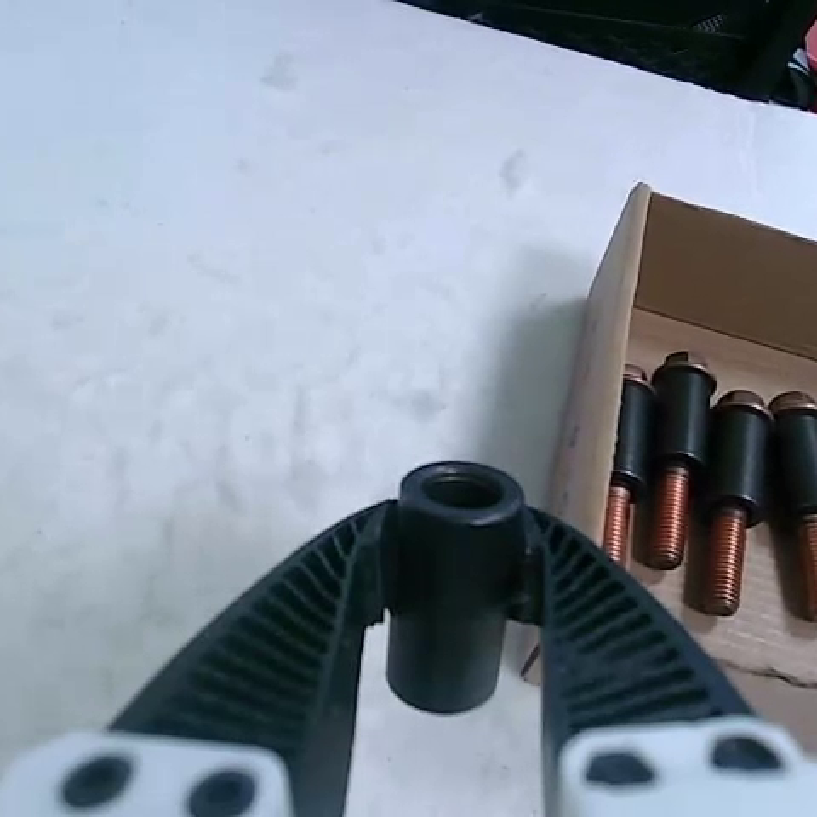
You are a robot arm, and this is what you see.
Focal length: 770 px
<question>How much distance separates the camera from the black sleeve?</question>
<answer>Approx. 12.4 cm</answer>
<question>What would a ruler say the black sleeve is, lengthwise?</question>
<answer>Approx. 4.4 cm</answer>
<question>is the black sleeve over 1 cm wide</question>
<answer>Yes</answer>
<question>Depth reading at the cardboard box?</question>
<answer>Approx. 20.8 cm</answer>
